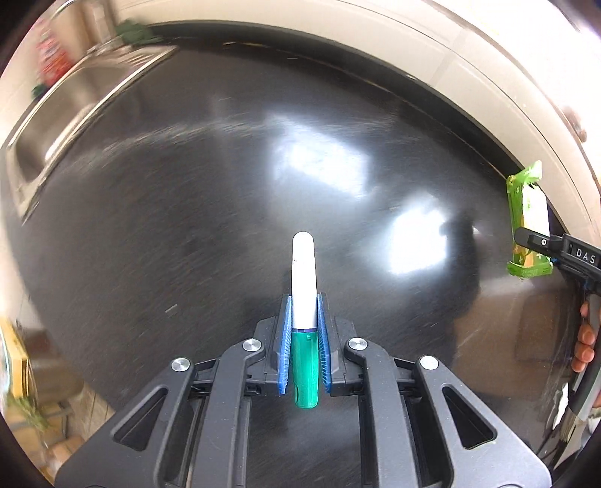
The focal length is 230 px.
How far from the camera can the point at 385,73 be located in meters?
0.258

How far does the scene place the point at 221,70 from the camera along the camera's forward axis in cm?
25.6

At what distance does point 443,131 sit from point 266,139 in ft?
0.884

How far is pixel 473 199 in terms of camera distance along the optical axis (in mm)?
247

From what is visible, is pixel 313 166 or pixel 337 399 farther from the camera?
pixel 313 166

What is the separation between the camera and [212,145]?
21.1 centimetres

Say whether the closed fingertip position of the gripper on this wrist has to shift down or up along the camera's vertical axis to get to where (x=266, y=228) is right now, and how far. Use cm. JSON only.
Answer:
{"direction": "up", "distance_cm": 4.9}

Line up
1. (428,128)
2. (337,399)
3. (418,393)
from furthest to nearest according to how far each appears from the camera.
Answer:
(428,128) → (337,399) → (418,393)

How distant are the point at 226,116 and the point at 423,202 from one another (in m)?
0.244

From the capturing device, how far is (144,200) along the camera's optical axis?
184mm

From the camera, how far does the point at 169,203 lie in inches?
7.38

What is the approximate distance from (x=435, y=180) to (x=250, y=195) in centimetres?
21.7

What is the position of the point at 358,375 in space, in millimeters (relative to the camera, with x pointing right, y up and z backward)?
(20, -45, -69)

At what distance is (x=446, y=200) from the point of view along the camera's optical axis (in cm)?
23.5

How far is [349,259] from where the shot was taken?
0.642 feet

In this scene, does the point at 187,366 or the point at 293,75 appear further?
the point at 293,75

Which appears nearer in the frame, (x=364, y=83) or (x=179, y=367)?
(x=179, y=367)

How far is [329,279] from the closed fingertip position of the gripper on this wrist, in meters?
0.062

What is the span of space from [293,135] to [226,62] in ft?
0.677

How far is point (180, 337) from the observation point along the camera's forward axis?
156mm

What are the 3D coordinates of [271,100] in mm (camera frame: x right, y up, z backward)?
(-37, 177, -242)

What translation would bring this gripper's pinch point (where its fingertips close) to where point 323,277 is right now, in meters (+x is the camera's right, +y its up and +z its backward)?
(0.018, 0.008, -0.057)

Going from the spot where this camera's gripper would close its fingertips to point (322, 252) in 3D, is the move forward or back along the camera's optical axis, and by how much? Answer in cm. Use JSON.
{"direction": "forward", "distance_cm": 6.3}

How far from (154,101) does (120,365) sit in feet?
1.062

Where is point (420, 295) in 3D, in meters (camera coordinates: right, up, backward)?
(0.114, -0.048, -0.196)

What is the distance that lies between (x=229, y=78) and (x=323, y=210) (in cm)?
24.0

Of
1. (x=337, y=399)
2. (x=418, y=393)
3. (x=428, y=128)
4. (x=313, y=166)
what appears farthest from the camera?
(x=428, y=128)
